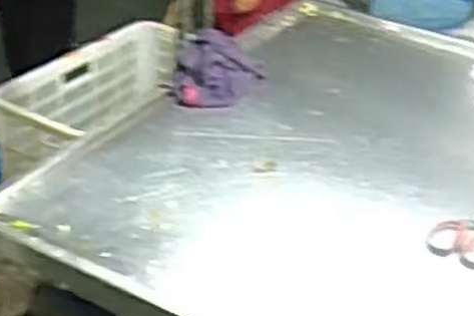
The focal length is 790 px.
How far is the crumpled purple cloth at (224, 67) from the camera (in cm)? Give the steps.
Endpoints: (173, 76), (265, 76)
Physical span ~ 17.0 cm
Apparent span = 265 - 173 = 92 px
Distance = focal length * physical span / apparent span = 790 * 17.0 / 92 = 146.0 cm
